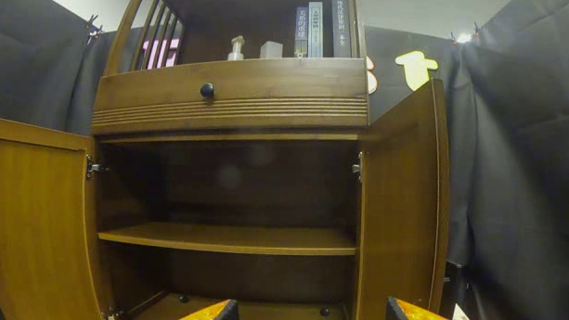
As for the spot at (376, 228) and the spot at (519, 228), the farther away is the spot at (519, 228).
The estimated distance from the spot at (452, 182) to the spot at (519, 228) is 378 mm.
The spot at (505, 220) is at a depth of 794 mm.
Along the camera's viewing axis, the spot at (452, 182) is 1057 mm out.
